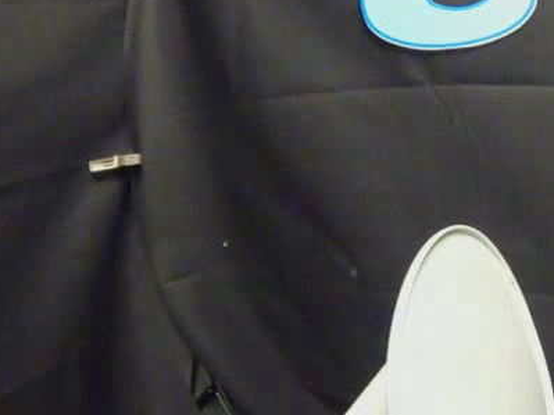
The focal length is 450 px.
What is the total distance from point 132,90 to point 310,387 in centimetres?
89.4

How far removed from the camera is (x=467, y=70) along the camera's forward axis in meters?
0.66

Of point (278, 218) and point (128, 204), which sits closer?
point (278, 218)

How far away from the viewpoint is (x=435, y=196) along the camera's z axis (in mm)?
731

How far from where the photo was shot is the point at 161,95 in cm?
99.9

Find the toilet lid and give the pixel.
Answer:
(471, 360)

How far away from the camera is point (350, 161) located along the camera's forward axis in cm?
79.5

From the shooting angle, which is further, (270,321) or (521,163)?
(270,321)

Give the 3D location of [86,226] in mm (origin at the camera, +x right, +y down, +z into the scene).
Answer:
(-446, 31, 981)

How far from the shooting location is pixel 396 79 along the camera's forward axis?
724 millimetres

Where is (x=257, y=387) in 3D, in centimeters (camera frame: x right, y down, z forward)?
(-7.4, 47.1, 100.6)

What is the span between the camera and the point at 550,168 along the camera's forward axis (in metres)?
0.62

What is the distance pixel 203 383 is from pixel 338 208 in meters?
0.63

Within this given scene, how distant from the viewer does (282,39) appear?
82.0cm

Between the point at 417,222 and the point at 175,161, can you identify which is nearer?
the point at 417,222

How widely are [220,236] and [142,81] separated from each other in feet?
1.50

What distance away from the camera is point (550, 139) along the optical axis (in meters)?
0.61

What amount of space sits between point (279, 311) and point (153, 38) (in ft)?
2.54
